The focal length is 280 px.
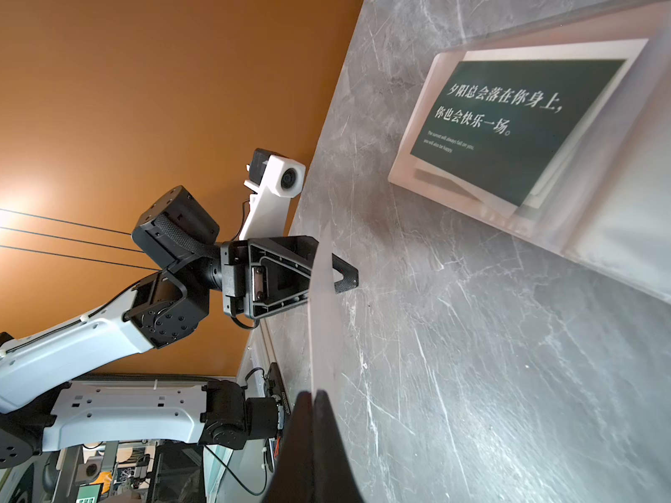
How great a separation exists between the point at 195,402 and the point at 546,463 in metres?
0.444

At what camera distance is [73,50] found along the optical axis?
1.422 ft

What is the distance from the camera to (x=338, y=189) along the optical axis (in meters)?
0.496

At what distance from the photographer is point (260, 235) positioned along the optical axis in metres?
0.278

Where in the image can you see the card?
(319, 313)

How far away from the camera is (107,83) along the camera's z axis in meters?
0.465

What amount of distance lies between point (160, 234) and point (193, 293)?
2.99 inches

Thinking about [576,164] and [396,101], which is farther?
[396,101]

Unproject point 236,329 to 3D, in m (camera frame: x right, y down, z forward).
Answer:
(-0.285, 0.205, 0.784)

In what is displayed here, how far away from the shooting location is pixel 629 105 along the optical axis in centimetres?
17.5

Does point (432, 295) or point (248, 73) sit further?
point (248, 73)

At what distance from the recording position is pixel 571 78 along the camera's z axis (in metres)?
0.201

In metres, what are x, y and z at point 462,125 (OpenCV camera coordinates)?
(0.116, -0.109, 0.269)

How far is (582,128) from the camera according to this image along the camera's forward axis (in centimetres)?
19.1

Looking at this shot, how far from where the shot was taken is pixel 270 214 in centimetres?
27.3

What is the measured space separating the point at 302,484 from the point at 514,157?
0.242m

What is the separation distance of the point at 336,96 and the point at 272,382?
56.1cm

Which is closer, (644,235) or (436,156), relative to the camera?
(644,235)
